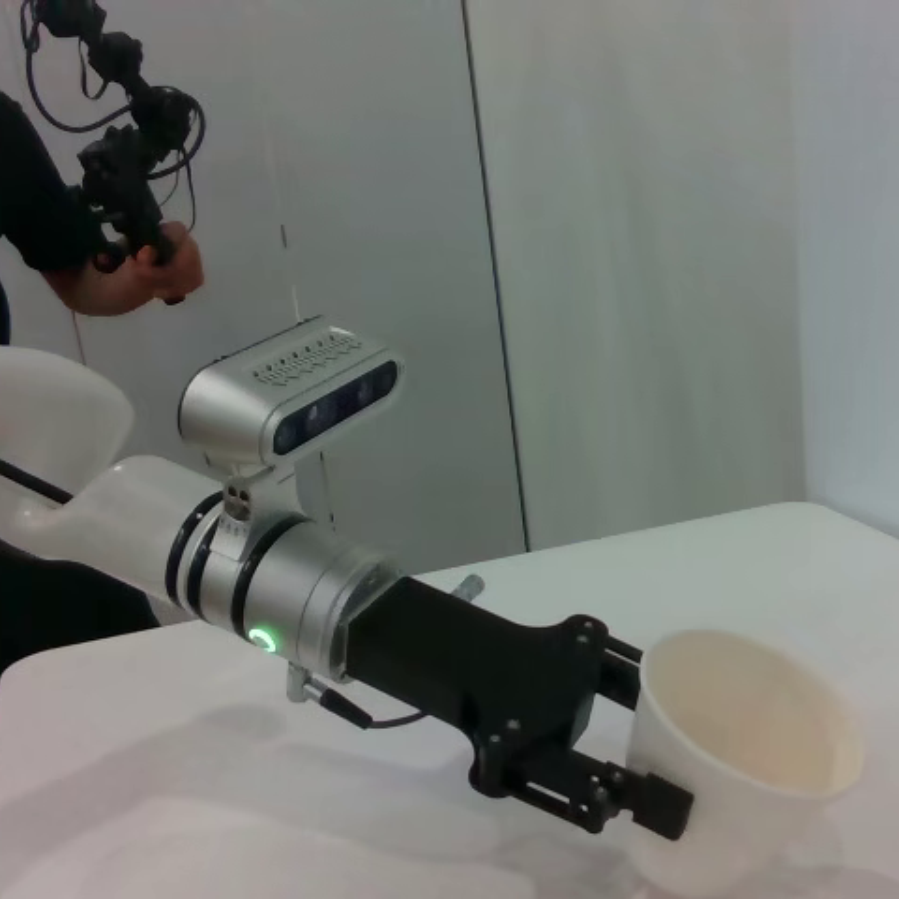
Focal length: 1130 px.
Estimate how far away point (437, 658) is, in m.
0.425
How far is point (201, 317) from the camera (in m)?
1.877
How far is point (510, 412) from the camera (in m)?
2.059
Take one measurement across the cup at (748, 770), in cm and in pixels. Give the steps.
Physical span ≈ 7.7 cm
Edges: (630, 753), (850, 785)
Span in pixels = √((850 - 630)² + (785 - 753)²) = 222 px
